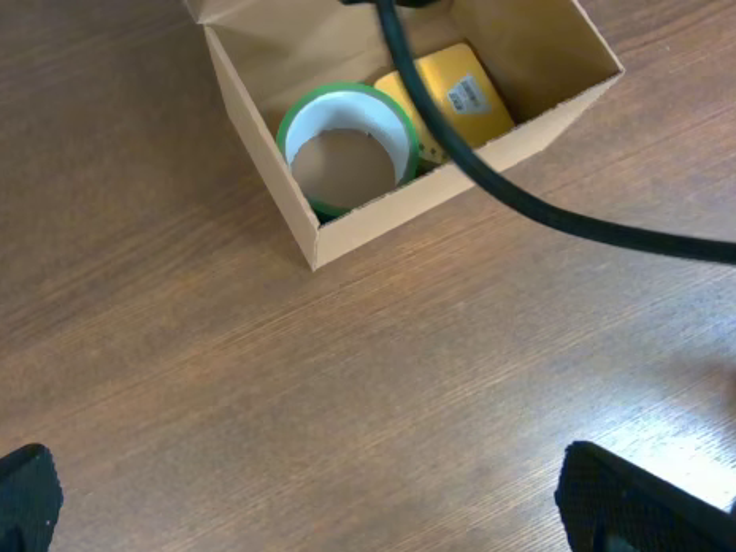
Q: For the green tape roll at (345, 105), what's the left/right correction for the gripper? Give it in centimeters.
A: right: 2.0
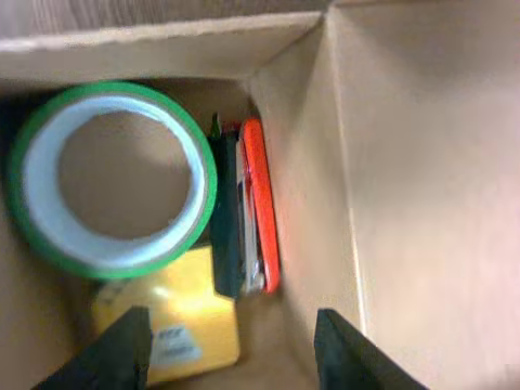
Q: For the yellow packet at (167, 319), what's the left/right correction for the gripper? Give it in centimeters.
A: left: 3.9
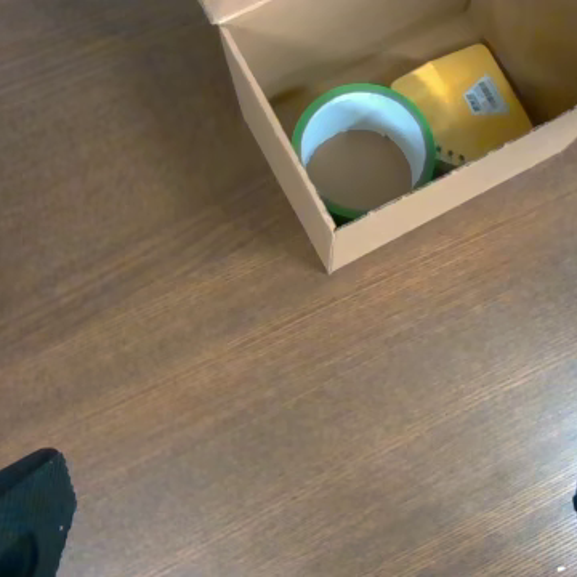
Q: For the yellow block at (468, 96), what's the left/right correction for the gripper? Give it in centimeters.
A: right: 9.6
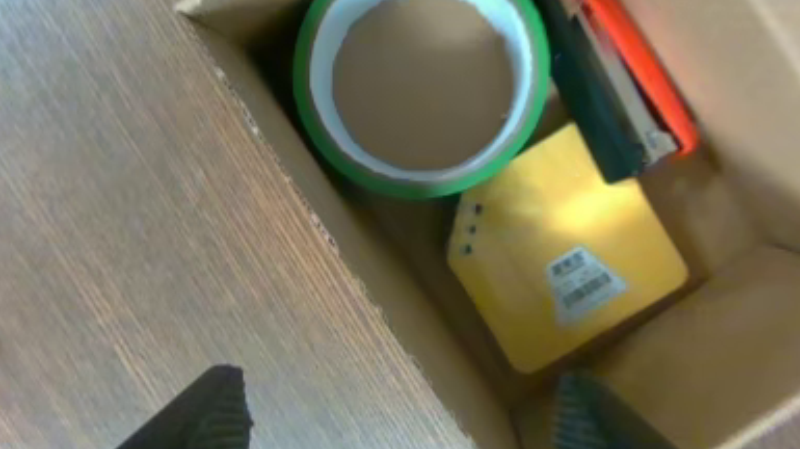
Q: For the yellow notepad, what's the left/right correction for the gripper? Give it in centimeters.
A: right: 6.4
